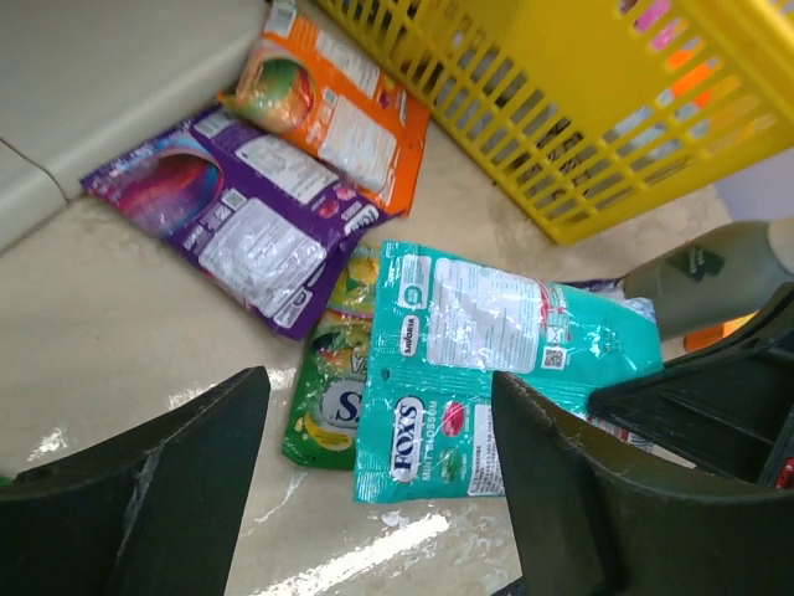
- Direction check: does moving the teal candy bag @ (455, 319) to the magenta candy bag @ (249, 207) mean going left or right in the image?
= left
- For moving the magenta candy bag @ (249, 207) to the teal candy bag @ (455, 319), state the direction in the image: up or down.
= down
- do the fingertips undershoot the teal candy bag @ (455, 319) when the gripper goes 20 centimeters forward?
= no
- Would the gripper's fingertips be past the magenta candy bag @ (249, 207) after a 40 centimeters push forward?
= yes
